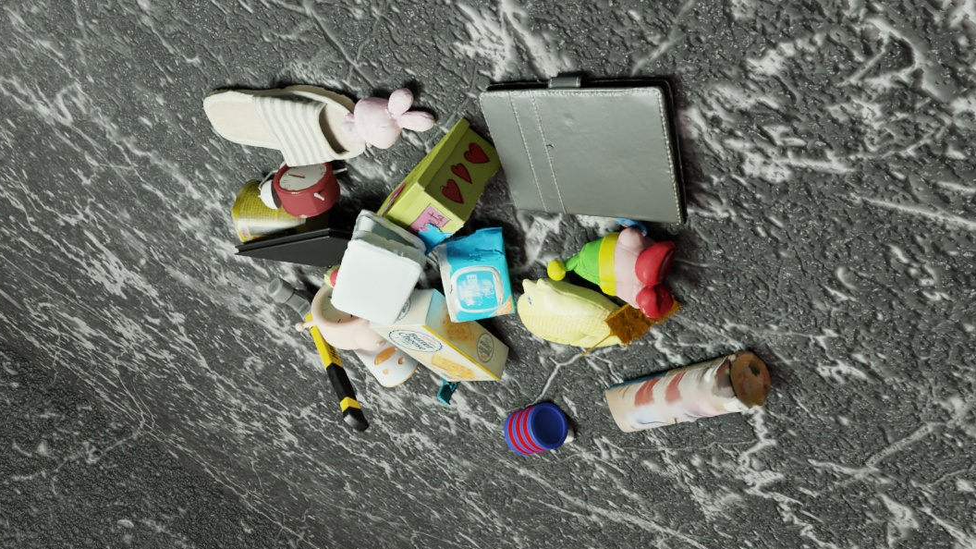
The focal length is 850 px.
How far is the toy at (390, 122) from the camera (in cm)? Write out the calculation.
Edges: (345, 126), (413, 96)
Physical size ≈ 8.8 cm
Size in the image = √((413 − 345)² + (126 − 96)²) = 74 px
Distance = focal length × physical size / size in the image = 850 × 8.8 / 74 = 101.1 cm
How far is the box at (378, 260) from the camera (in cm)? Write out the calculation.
Edges: (397, 224), (361, 317)
Physical size ≈ 12.4 cm
Size in the image = √((397 − 361)² + (317 − 224)²) = 100 px
Distance = focal length × physical size / size in the image = 850 × 12.4 / 100 = 105.4 cm
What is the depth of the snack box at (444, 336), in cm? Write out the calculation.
Edges: (407, 304), (501, 378)
Physical size ≈ 17.4 cm
Size in the image = √((501 − 407)² + (378 − 304)²) = 120 px
Distance = focal length × physical size / size in the image = 850 × 17.4 / 120 = 123.2 cm
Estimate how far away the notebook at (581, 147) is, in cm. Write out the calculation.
Edges: (495, 147), (678, 147)
Physical size ≈ 19.3 cm
Size in the image = 678 − 495 = 183 px
Distance = focal length × physical size / size in the image = 850 × 19.3 / 183 = 89.6 cm
